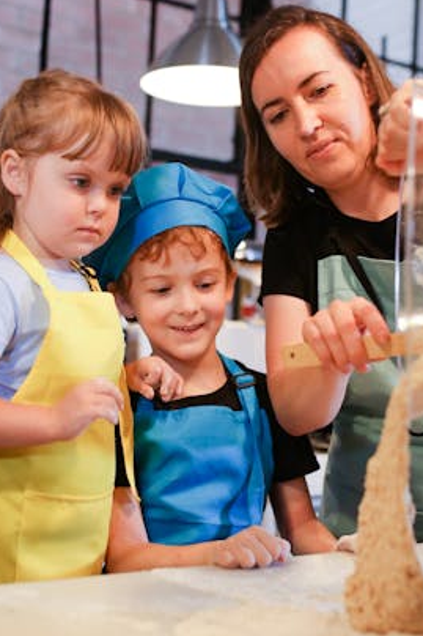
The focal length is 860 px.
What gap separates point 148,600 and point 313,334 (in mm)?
305

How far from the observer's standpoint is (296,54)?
1.26 m

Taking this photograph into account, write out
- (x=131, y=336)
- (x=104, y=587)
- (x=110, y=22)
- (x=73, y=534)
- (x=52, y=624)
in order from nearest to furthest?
(x=52, y=624) < (x=104, y=587) < (x=73, y=534) < (x=131, y=336) < (x=110, y=22)

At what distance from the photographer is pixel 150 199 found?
1241mm

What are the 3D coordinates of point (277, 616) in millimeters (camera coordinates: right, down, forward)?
(52, 235, 682)

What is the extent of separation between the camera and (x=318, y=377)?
1104 millimetres

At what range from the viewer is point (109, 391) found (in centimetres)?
99

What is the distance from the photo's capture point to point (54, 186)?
1.16m

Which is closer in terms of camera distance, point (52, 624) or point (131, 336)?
point (52, 624)

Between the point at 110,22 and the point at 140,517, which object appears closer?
the point at 140,517

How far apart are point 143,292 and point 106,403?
308 millimetres

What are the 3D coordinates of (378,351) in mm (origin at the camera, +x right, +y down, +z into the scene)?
(147, 30, 765)

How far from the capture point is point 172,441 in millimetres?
1197

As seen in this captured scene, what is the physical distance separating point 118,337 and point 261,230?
3036mm

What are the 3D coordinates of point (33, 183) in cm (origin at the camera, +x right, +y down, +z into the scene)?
(-24, -18, 118)

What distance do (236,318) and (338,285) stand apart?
97.4 inches

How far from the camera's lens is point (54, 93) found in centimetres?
121

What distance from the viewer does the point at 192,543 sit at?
45.1 inches

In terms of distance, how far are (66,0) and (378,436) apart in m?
2.92

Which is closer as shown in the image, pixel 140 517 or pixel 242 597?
pixel 242 597

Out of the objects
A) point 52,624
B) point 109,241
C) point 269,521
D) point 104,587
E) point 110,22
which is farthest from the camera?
point 110,22

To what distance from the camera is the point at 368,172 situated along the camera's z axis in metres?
1.30

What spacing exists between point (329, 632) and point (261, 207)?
906mm
